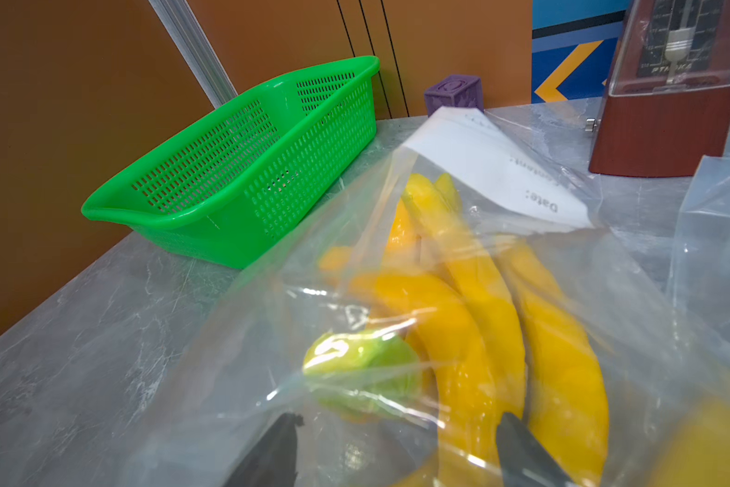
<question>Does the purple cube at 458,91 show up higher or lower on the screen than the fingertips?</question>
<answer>higher</answer>
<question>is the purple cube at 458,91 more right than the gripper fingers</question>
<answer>yes</answer>
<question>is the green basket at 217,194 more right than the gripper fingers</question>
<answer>no</answer>
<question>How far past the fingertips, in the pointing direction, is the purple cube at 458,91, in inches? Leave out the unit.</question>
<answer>15.2</answer>
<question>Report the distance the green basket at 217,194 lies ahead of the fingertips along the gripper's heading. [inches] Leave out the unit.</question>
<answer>7.9</answer>
